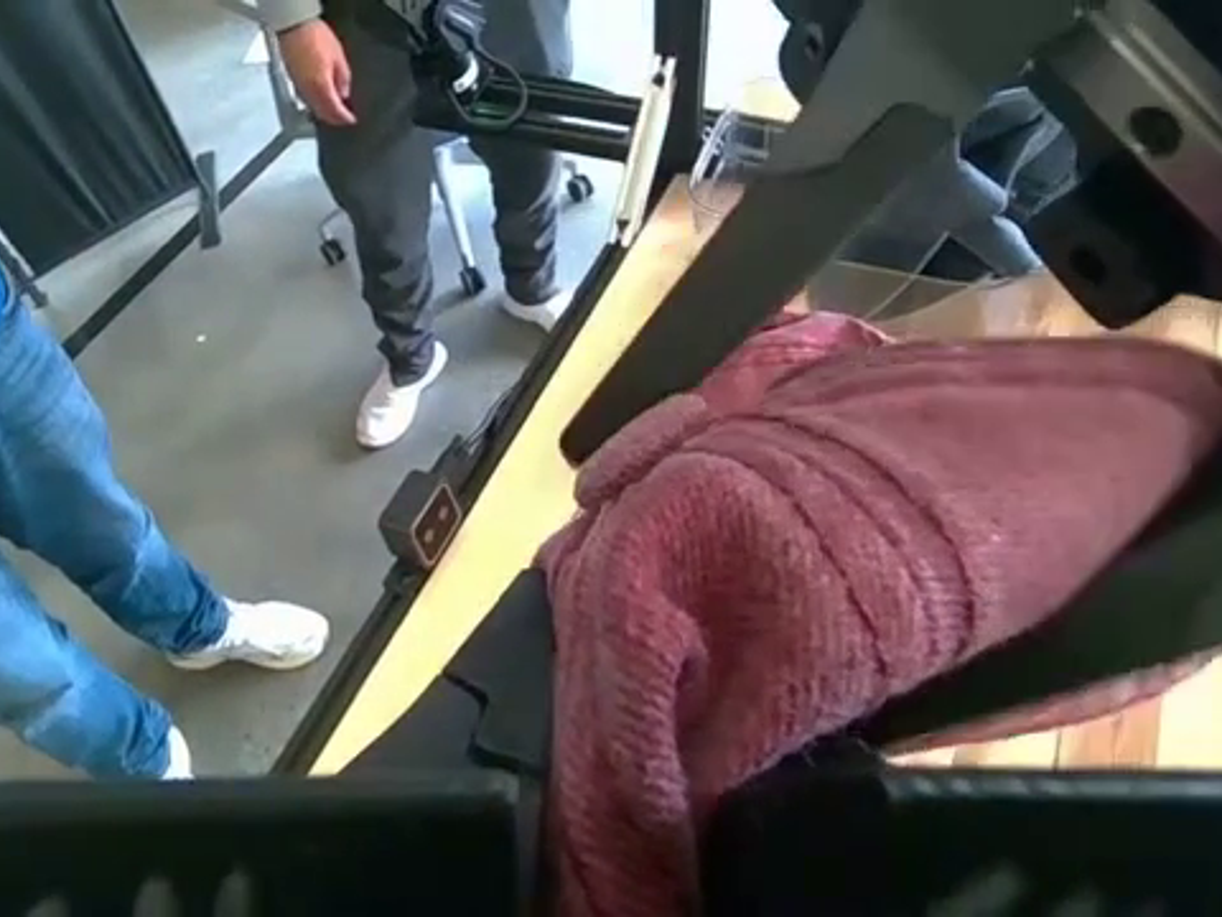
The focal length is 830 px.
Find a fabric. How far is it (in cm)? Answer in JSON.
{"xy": [810, 561], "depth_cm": 7.2}
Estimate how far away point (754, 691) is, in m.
0.07
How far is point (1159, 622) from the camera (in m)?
0.08
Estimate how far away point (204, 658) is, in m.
1.38
